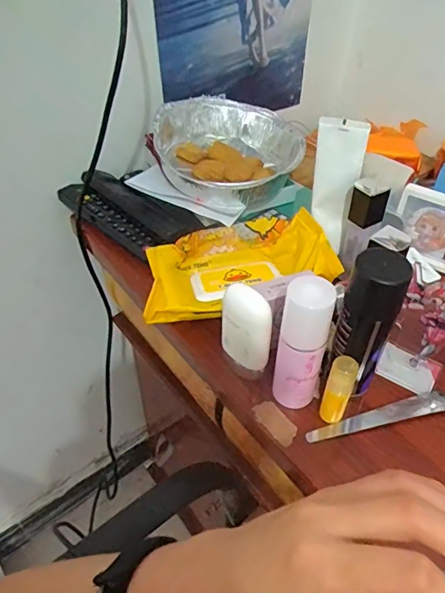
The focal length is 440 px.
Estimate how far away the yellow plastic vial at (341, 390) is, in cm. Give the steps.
Edge pixels: (350, 356), (327, 423)
True span ~ 5.9 cm
Span in the image = sqrt((350 - 327)**2 + (423 - 356)**2) = 71 px
Distance = focal length * true span / span in the image = 440 * 5.9 / 71 = 36.6 cm
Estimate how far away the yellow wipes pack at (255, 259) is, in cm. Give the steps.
Edge pixels: (142, 314), (337, 255)
True span ~ 22.1 cm
Span in the image = sqrt((337 - 142)**2 + (314 - 255)**2) = 204 px
Distance = focal length * true span / span in the image = 440 * 22.1 / 204 = 47.7 cm
